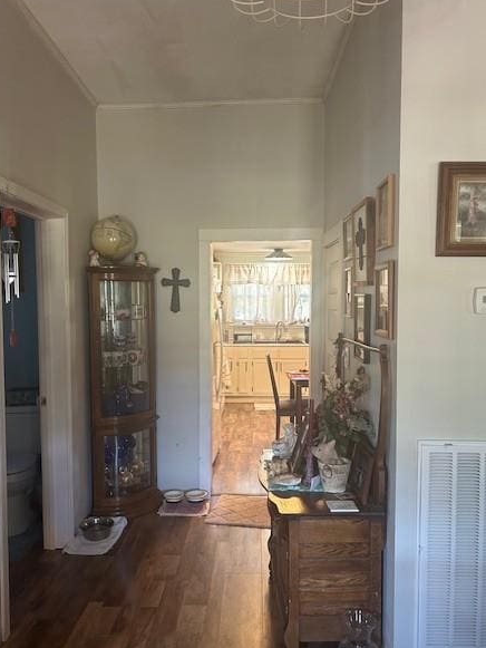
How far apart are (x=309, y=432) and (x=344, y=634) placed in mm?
824

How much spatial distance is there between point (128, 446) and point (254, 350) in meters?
4.20

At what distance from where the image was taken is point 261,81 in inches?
138

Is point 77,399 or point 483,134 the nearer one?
point 483,134

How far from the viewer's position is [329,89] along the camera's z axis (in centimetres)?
353

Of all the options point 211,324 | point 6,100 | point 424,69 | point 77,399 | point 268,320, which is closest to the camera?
point 424,69

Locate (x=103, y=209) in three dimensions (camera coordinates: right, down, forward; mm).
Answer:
(-1074, -880, 3918)

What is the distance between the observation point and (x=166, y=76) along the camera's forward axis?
11.2 ft

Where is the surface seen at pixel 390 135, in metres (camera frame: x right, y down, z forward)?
(0.59, -0.75, 2.05)

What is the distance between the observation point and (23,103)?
2.64 meters

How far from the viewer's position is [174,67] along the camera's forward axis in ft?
10.9

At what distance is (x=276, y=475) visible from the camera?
240cm

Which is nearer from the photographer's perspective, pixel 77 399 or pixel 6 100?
pixel 6 100

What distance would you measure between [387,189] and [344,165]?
3.63ft

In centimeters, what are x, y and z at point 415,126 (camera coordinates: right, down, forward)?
(64, -74, 192)

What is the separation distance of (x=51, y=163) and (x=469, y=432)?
2620mm

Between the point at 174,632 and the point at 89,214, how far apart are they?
272 centimetres

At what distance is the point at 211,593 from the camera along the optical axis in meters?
2.70

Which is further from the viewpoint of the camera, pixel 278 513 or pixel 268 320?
pixel 268 320

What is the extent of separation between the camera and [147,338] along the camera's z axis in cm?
382

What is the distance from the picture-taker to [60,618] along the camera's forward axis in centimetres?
249

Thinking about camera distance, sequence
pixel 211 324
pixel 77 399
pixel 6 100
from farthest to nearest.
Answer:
pixel 211 324, pixel 77 399, pixel 6 100

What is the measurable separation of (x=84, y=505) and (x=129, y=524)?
0.34 m
